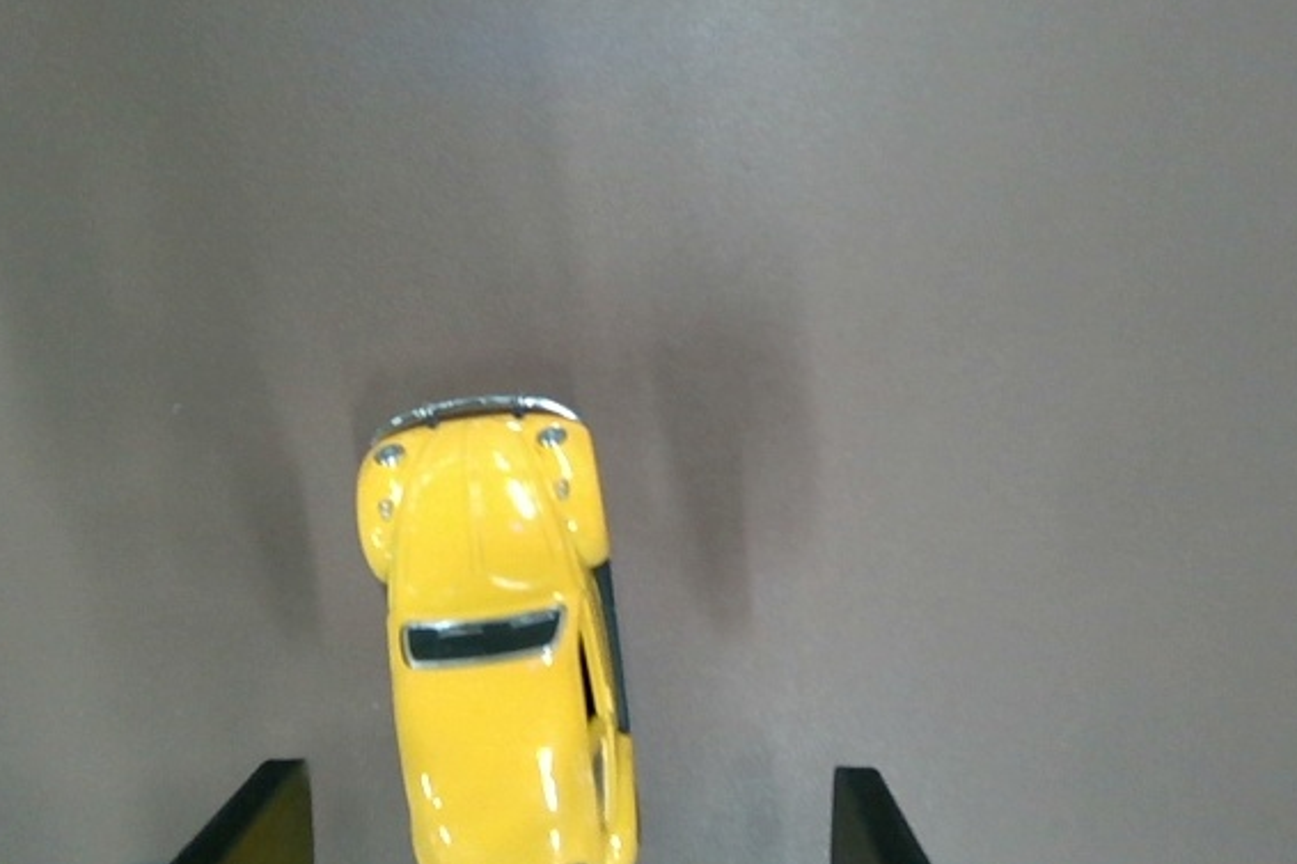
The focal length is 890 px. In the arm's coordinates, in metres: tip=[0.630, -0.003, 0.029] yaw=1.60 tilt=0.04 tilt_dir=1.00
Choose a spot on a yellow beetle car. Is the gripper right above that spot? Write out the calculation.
Yellow beetle car: pixel (502, 677)
Spot straight below the gripper: (579, 784)
Error right in the picture: about -0.012 m
Error up in the picture: about 0.024 m
Picture right, in the arm's axes = (cos(yaw), sin(yaw)) = (cos(1.60), sin(1.60)) = (-0.029, 1.000)
Picture up, in the arm's axes = (-sin(yaw), cos(yaw)) = (-1.000, -0.029)
Move = error right * picture right + error up * picture up = -0.012 * (-0.029, 1.000) + 0.024 * (-1.000, -0.029) = (-0.024, -0.013) m
Target = tip + move = (0.630, -0.003) + (-0.024, -0.013) = (0.606, -0.016) m
Length of the move = sqrt((-0.024)^2 + (-0.013)^2) = 0.027 m
Lined up (within 0.02 m)? 0.027 >= 0.02, so no
